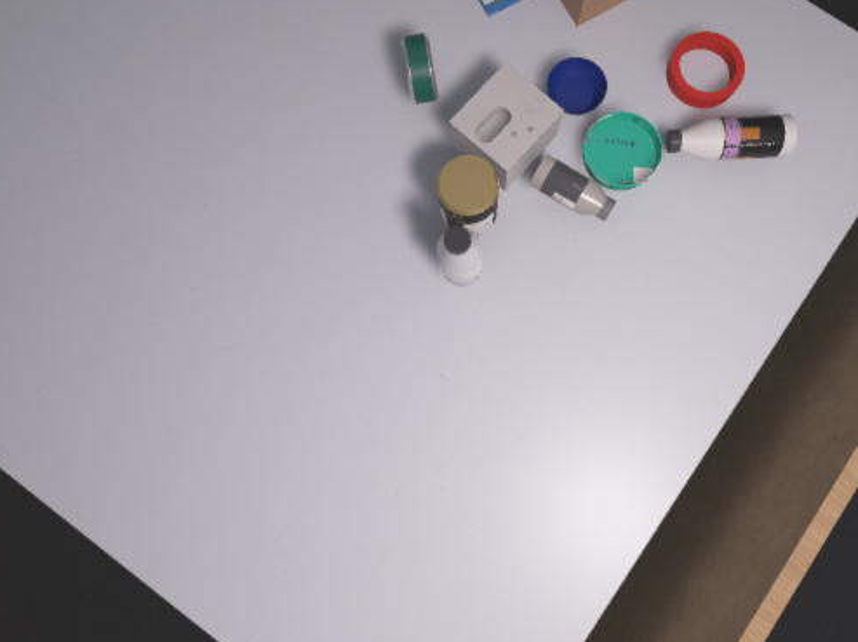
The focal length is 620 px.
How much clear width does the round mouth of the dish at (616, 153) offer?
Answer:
10 cm
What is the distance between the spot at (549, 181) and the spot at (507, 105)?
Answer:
11 cm
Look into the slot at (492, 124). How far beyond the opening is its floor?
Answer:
2 cm
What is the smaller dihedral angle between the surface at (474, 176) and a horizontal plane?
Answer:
0°
